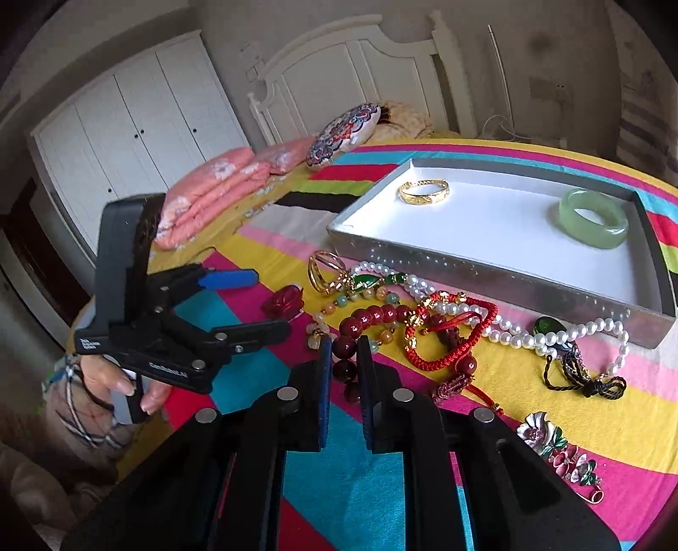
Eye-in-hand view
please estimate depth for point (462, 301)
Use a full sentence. Point (462, 301) has a depth from the camera of 15 cm.
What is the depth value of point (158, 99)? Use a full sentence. The estimated depth of point (158, 99) from the camera is 135 cm.
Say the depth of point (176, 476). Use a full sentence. The image puts point (176, 476) at a depth of 4 cm.
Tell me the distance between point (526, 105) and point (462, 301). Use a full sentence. Going straight from point (526, 105) to point (462, 301) covers 104 cm.
